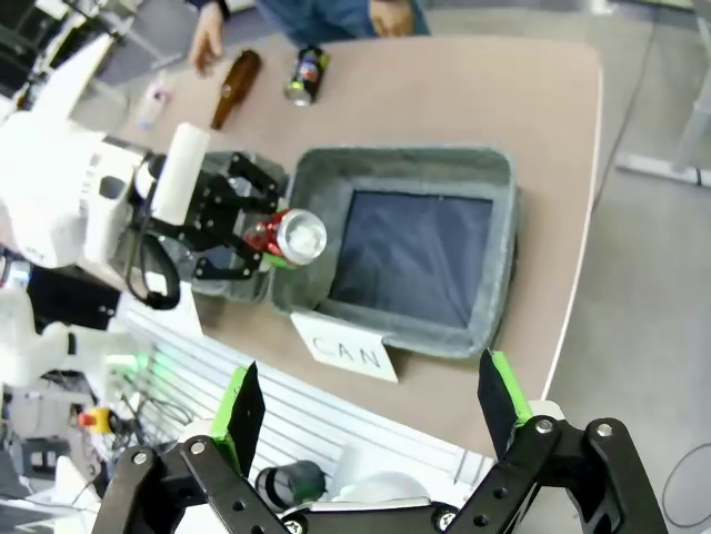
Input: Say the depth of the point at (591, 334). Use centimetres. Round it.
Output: approx. 113 centimetres
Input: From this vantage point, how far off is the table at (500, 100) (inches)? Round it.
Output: approx. 21 inches
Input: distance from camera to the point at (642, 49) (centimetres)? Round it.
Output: approx. 121 centimetres
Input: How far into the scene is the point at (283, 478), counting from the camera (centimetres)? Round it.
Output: approx. 61 centimetres
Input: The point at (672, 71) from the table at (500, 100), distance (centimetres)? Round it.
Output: approx. 136 centimetres
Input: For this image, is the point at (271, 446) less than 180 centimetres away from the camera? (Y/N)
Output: Y
